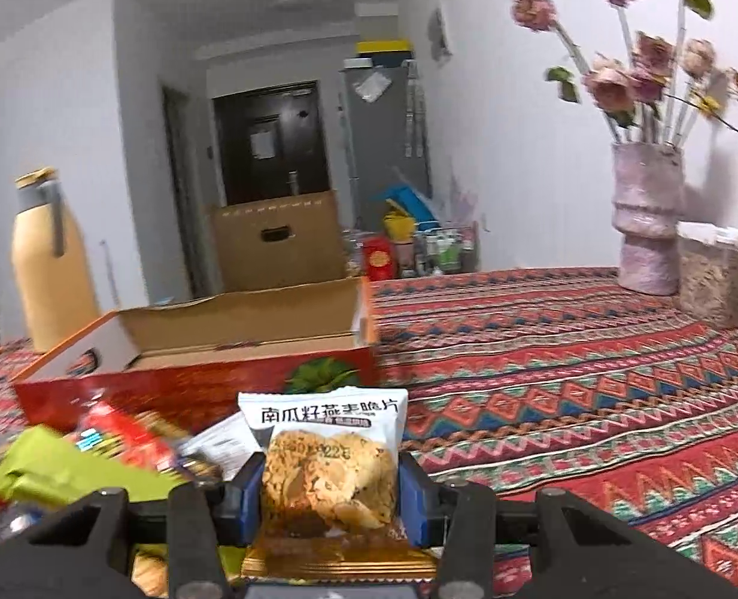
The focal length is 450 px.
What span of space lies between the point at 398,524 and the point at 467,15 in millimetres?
2074

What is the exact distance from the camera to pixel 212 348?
20.89 inches

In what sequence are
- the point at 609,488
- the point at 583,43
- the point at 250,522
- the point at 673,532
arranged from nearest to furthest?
the point at 250,522
the point at 673,532
the point at 609,488
the point at 583,43

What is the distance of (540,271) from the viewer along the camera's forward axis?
761 mm

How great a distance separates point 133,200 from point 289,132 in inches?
95.95

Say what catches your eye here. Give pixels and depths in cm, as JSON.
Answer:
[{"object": "cracker packet", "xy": [328, 465], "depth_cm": 11.9}, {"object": "vases", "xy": [646, 213], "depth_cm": 57.9}, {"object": "bright zigzag cloth", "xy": [571, 357], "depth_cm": 41.9}]

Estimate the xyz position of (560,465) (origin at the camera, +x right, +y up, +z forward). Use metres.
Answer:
(0.127, -0.103, 0.256)

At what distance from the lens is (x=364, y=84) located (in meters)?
2.917

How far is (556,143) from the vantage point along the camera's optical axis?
116.1cm

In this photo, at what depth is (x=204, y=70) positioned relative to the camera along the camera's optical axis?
4.294 metres

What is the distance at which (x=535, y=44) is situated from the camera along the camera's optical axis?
3.716ft

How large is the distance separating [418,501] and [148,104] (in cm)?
361.9

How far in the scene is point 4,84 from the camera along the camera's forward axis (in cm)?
218.1

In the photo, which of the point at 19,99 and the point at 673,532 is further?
the point at 19,99

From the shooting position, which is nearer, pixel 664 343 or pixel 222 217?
pixel 664 343

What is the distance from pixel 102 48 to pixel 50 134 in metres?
0.696

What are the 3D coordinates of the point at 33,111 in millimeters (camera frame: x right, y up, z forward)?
(-2306, 1447, 2287)

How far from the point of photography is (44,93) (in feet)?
7.441
